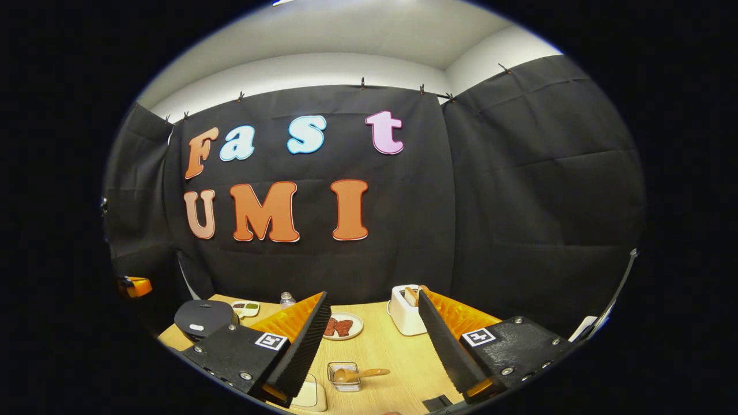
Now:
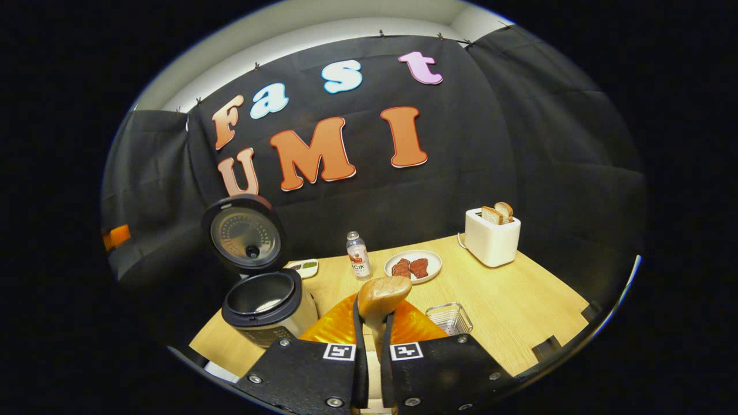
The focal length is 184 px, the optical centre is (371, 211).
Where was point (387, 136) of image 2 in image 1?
[333, 208]
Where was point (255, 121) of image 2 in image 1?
[222, 163]
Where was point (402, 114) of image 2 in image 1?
[351, 188]
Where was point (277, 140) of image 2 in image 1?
[236, 191]
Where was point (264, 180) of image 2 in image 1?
[220, 225]
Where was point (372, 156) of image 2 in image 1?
[316, 225]
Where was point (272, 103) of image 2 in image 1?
[240, 148]
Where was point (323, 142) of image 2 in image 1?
[274, 205]
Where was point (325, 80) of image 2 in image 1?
[290, 137]
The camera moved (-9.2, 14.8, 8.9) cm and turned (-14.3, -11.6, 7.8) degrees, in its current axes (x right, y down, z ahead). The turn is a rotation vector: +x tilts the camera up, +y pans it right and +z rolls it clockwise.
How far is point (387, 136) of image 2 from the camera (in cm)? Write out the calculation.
Match in image 1: (333, 208)
Lens distortion: too large to triangulate
Estimated depth: about 72.8 cm
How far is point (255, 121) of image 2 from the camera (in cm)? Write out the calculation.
Match in image 1: (222, 163)
Lens distortion: too large to triangulate
Estimated depth: about 69.9 cm
